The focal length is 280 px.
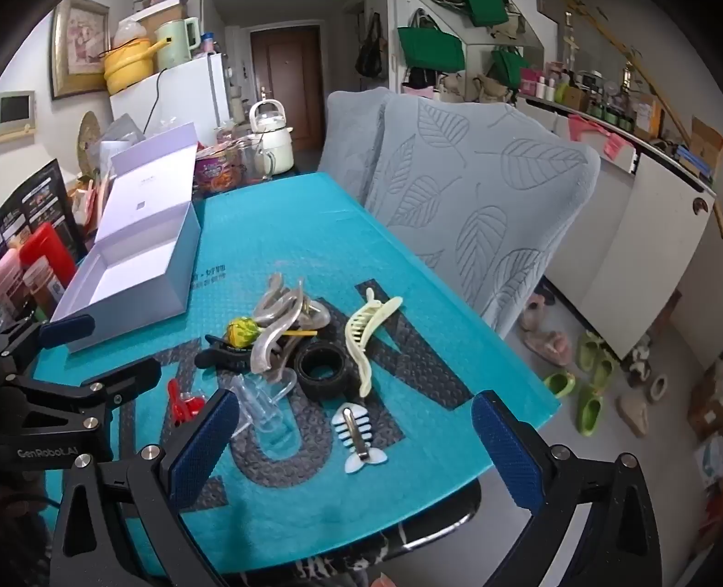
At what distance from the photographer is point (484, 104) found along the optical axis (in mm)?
391

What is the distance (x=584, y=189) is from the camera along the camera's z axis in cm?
23.3

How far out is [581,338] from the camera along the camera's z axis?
1.10 m

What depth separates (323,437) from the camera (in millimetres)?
186

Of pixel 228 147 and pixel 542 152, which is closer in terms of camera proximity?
pixel 542 152

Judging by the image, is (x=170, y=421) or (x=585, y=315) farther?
(x=585, y=315)

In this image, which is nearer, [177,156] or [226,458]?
[226,458]

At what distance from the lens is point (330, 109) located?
890mm

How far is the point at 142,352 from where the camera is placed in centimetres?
24.0

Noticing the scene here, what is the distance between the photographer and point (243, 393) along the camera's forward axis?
199 mm

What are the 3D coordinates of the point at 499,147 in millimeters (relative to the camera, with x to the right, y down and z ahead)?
(212, -226, 355)

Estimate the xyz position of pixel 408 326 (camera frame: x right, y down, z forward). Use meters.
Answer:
(0.044, 0.030, 0.260)

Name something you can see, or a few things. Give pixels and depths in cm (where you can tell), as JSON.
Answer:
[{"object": "fish-bone clip", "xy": [357, 431], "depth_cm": 18.3}, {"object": "black ring", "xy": [323, 367]}]

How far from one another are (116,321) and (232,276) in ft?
0.55

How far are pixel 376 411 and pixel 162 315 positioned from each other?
0.26 metres

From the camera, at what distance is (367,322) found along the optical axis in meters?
0.25

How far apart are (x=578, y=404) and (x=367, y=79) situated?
2.62 metres

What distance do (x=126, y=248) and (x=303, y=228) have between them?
34.6cm
